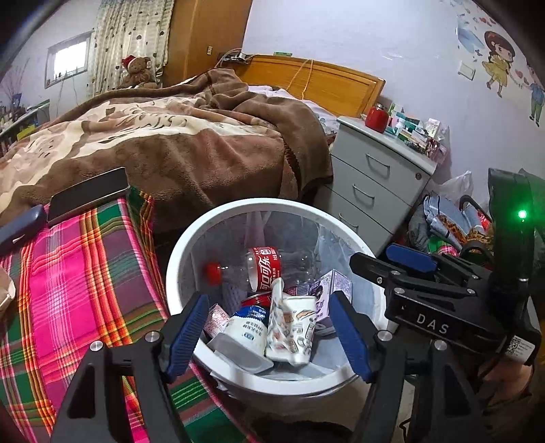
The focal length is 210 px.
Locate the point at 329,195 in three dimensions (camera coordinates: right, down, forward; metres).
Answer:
(0.243, -0.182, 0.828)

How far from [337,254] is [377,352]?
22.1cm

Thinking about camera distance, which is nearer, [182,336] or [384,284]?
[182,336]

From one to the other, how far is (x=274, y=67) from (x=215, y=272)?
4.968 feet

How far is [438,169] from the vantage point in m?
0.637

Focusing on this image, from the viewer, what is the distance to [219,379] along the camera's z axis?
13.0 cm

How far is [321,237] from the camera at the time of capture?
0.290 m

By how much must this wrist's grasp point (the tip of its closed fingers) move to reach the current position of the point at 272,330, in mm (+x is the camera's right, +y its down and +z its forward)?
(2, 55, 65)

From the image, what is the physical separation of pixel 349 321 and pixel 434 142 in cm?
86.4

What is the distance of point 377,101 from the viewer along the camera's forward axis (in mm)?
822

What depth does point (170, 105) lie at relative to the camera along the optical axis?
814 mm

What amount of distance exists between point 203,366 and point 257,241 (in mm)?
199

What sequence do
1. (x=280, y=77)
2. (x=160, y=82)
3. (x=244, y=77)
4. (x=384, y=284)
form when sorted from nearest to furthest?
(x=384, y=284)
(x=280, y=77)
(x=244, y=77)
(x=160, y=82)

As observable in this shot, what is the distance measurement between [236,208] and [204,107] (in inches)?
36.43

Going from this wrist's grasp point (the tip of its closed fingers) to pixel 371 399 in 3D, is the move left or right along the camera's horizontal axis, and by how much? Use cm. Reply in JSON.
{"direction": "right", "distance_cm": 3.1}

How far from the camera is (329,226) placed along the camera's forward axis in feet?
0.910

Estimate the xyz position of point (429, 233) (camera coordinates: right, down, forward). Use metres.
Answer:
(0.395, -0.014, 0.411)

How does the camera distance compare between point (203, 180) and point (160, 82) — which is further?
point (160, 82)

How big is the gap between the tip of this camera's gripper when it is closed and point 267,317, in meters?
0.094

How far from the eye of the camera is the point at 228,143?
1.835 ft

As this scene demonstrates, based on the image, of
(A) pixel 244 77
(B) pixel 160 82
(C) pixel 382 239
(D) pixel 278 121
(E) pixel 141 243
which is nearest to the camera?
(E) pixel 141 243

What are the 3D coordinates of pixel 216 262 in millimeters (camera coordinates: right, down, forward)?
(-68, 29, 258)

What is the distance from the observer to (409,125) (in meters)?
0.611

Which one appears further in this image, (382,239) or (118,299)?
(382,239)

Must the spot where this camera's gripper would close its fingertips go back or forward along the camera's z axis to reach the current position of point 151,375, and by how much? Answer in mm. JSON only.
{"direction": "back", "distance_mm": 79}

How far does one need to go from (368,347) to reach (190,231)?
200 mm

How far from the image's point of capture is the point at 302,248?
1.033 feet
